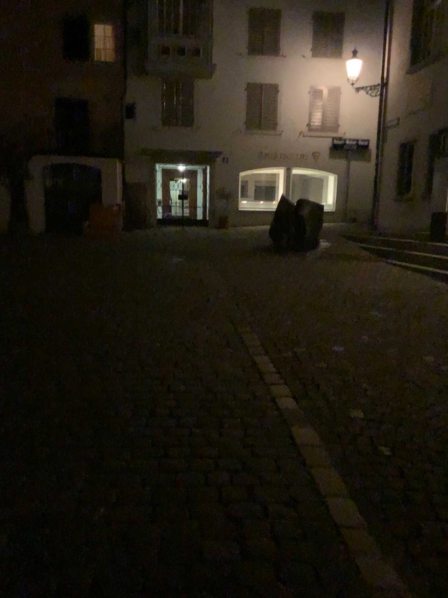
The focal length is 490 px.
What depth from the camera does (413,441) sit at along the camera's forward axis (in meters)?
2.75

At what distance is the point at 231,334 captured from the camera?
4.61 metres

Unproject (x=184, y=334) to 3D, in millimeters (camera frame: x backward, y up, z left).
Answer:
(-4578, -385, 359)

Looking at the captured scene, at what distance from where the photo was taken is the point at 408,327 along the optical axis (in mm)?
4773

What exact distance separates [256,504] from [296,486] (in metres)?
0.25

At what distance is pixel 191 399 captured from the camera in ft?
10.5

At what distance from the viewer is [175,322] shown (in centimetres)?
494

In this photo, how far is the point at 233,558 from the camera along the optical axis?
1845 mm

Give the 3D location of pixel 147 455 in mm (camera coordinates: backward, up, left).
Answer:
(-2508, -827, 386)

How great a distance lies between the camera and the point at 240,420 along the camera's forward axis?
9.65ft

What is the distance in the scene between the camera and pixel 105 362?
12.4 feet

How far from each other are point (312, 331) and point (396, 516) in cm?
259

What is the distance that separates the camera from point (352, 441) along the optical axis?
2.76 meters

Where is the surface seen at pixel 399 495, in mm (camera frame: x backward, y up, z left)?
(-2277, -934, -811)
